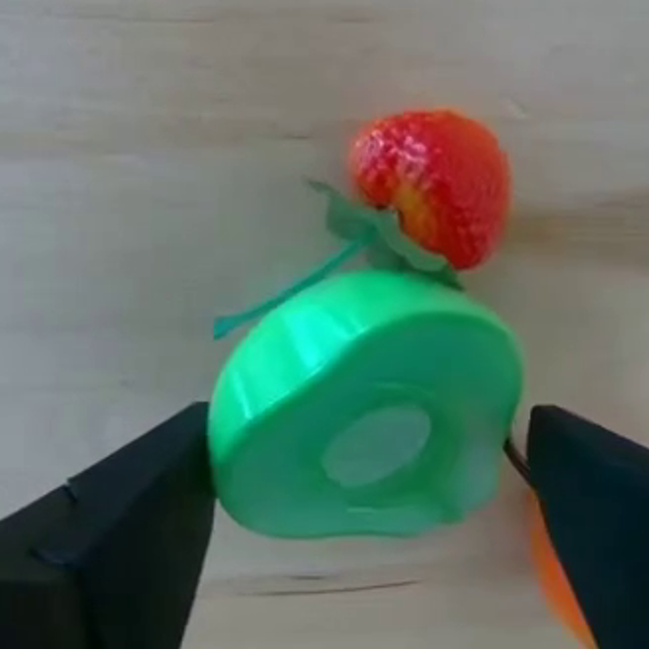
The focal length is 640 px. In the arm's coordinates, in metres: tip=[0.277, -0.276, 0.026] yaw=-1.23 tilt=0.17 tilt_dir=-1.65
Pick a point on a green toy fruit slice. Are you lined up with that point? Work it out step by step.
Green toy fruit slice: pixel (365, 426)
Spot straight below the gripper: (372, 434)
Gap right in the picture ≈ -0.003 m
Gap up in the picture ≈ 0.009 m
Picture right, in the arm's axes = (cos(yaw), sin(yaw)) = (cos(-1.23), sin(-1.23)) = (0.334, -0.942)
Picture up, in the arm's axes = (-sin(yaw), cos(yaw)) = (0.942, 0.334)
Move = gap right × picture right + gap up × picture up = -0.003 × (0.334, -0.942) + 0.009 × (0.942, 0.334) = (0.007, 0.006) m
Goal = tip + move = (0.277, -0.276) + (0.007, 0.006) = (0.284, -0.270) m
Distance to move = √(0.007² + 0.006²) = 0.009 m
Lined up (within 0.02 m)? 0.009 < 0.02, so yes
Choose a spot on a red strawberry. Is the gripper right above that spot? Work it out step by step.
Red strawberry: pixel (430, 185)
Spot straight below the gripper: (372, 434)
Gap right in the picture ≈ 0.009 m
Gap up in the picture ≈ 0.041 m
Picture right, in the arm's axes = (cos(yaw), sin(yaw)) = (cos(-1.23), sin(-1.23)) = (0.334, -0.942)
Picture up, in the arm's axes = (-sin(yaw), cos(yaw)) = (0.942, 0.334)
Move = gap right × picture right + gap up × picture up = 0.009 × (0.334, -0.942) + 0.041 × (0.942, 0.334) = (0.042, 0.005) m
Goal = tip + move = (0.277, -0.276) + (0.042, 0.005) = (0.319, -0.271) m
Distance to move = √(0.042² + 0.005²) = 0.042 m
Lined up (within 0.02 m)? 0.042 ≥ 0.02, so no
